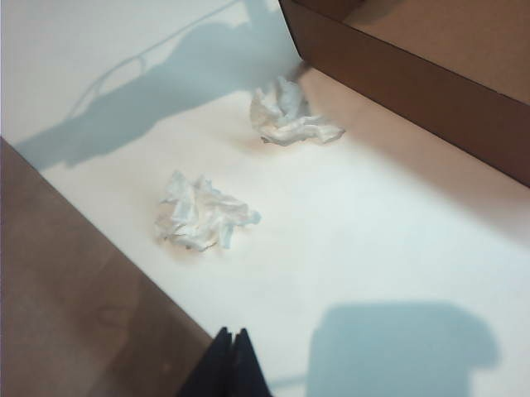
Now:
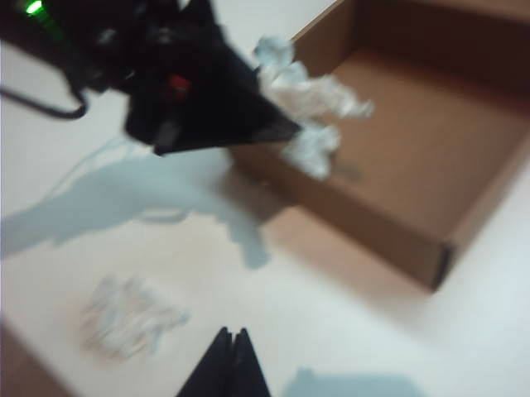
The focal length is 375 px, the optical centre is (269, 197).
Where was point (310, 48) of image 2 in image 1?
out of view
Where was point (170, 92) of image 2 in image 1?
moved
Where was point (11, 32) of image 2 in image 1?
moved
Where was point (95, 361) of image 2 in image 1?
[170, 252]
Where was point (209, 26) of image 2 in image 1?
moved
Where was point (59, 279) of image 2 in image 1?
[132, 173]
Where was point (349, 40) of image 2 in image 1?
out of view
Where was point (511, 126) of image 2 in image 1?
out of view
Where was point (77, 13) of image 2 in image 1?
moved
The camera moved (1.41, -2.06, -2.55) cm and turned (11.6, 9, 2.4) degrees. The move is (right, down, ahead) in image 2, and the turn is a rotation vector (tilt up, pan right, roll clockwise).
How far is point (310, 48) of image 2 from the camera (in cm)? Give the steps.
Match in image 1: out of view, so can't triangulate
Depth ≈ 34.4 cm
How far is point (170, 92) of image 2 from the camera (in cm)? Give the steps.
Match in image 1: it moved, so can't triangulate
Depth ≈ 17.9 cm
